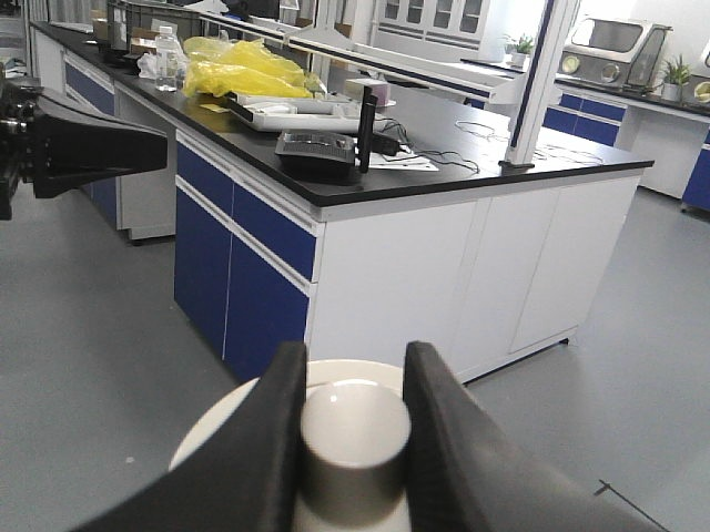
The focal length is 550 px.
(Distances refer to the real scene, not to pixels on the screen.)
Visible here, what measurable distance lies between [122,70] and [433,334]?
5.137ft

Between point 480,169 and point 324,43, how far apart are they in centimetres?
101.2

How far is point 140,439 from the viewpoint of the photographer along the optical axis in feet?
4.791

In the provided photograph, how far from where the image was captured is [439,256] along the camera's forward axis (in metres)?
1.462

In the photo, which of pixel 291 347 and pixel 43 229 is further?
pixel 43 229

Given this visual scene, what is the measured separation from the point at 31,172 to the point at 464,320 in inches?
57.59

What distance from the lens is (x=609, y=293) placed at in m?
2.807

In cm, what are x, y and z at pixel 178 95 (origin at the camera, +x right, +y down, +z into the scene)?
(-58.4, -49.8, 183.4)

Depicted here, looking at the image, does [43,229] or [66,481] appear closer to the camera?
[66,481]

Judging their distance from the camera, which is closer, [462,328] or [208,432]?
[208,432]

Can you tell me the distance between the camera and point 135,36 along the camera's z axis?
2.213 meters

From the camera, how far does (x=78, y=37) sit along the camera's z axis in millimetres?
2832

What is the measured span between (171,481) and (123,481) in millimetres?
1473

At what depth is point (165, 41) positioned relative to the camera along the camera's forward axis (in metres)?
2.000

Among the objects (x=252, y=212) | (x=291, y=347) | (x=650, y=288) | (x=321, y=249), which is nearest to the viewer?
(x=291, y=347)

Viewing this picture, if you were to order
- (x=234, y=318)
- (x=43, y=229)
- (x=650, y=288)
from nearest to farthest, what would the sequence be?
1. (x=234, y=318)
2. (x=43, y=229)
3. (x=650, y=288)

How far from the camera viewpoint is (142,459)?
1.401 meters

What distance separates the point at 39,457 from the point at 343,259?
90.7 cm

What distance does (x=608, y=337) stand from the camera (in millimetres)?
2377

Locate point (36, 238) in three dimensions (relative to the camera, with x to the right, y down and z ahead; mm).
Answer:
(-1428, -31, 2492)

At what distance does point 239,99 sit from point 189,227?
1.436 ft

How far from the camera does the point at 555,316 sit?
1992 millimetres

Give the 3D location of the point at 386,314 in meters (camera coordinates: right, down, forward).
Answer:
(0.083, 0.177, 1.422)
